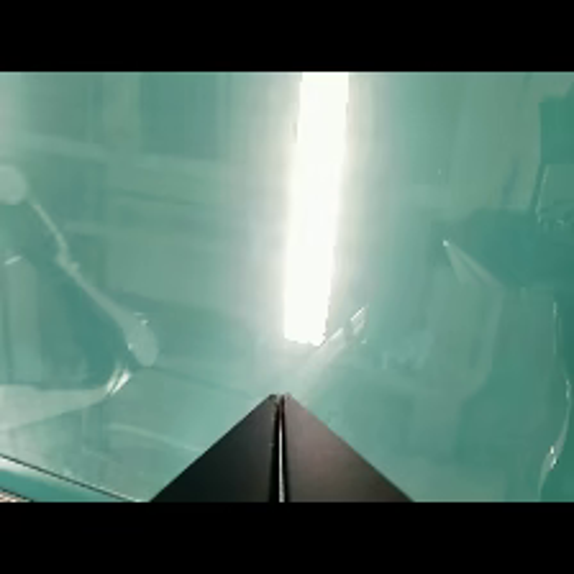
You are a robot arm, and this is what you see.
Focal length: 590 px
Depth of the point at x=29, y=234 from the viewer in cm? Format: JSON
Answer:
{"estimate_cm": 36.9}
am i right that the point at x=454, y=183 is further from camera than the point at x=198, y=196
Format: JSON
Answer:
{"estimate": false}
Estimate the camera's range to the point at x=452, y=103. (Unit: cm) Format: JSON
Answer:
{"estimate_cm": 25.1}
I'm trying to tell which is farther from the camera, the point at x=395, y=365 or the point at x=508, y=213. Format: JSON
Answer:
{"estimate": "point at x=395, y=365"}
camera to the point at x=508, y=477 distance pls
(Unit: cm) Format: JSON
Answer:
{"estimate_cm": 29.1}
